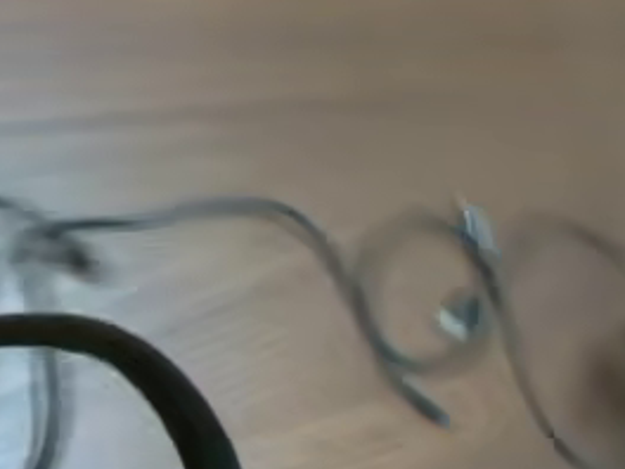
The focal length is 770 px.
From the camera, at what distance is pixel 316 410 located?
479 millimetres

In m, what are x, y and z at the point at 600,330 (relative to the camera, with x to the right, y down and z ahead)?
(0.239, 0.081, 0.659)

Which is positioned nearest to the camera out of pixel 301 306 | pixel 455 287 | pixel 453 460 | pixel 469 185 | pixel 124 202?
pixel 124 202

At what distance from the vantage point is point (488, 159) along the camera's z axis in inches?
25.06

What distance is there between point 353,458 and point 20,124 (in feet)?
0.935

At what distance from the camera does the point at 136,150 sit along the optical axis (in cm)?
45.7

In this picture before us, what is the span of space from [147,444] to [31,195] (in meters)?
0.150

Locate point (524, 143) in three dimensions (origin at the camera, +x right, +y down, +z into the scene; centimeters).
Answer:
(17.7, -7.6, 66.8)

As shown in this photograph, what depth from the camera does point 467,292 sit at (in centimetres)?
58.2

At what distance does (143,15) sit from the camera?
48.6 centimetres

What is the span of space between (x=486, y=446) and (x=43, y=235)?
33.9 cm

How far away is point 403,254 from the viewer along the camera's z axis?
55.6 cm

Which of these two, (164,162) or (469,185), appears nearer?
(164,162)

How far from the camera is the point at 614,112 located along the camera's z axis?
0.758 m

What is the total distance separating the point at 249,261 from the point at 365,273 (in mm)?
91

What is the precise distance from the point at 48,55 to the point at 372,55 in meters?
0.253

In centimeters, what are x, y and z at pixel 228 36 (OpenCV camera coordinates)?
(-5.7, -13.3, 52.0)

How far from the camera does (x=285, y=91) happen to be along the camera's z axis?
53.5cm

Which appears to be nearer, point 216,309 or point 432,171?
point 216,309

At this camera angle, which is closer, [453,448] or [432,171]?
[453,448]

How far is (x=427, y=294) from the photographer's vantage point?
0.560m

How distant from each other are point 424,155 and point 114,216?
260 millimetres

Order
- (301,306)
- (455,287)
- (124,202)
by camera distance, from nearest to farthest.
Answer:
(124,202)
(301,306)
(455,287)
